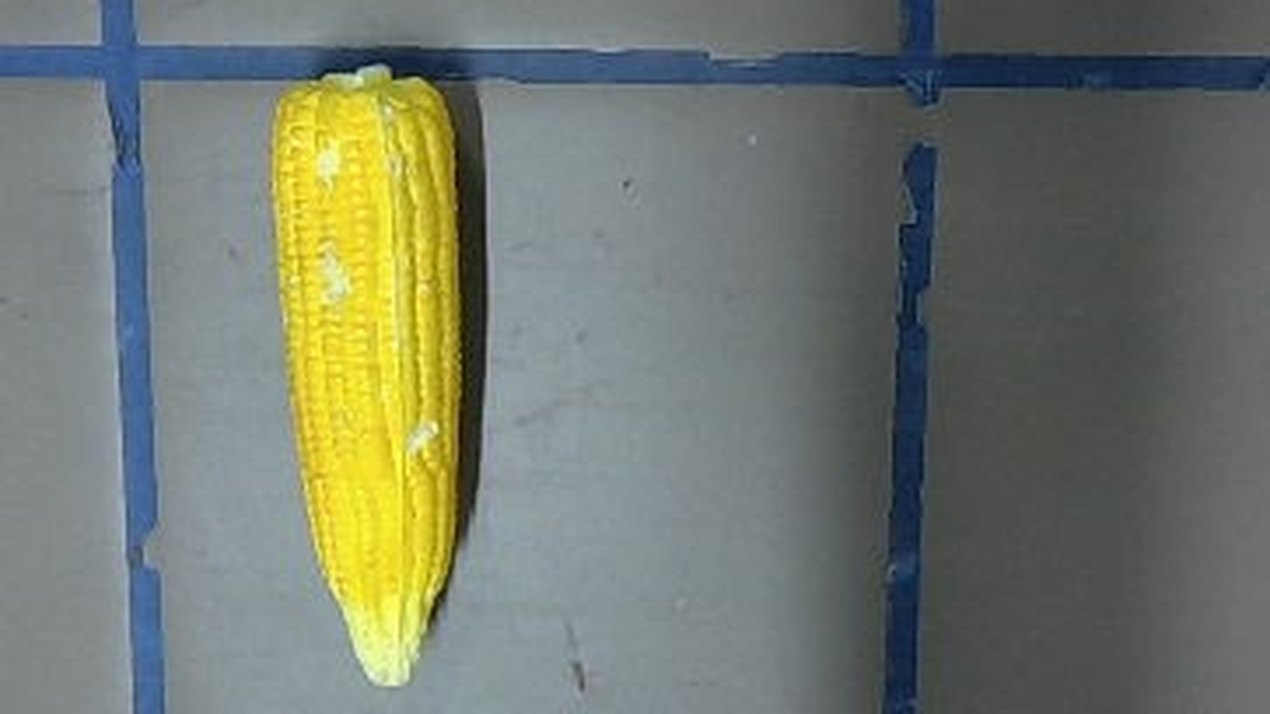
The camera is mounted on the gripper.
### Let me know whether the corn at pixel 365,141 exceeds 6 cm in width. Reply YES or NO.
NO.

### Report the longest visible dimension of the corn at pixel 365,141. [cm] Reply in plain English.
Roughly 16.0 cm at its longest.

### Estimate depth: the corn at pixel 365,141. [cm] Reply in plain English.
Roughly 38.8 cm.

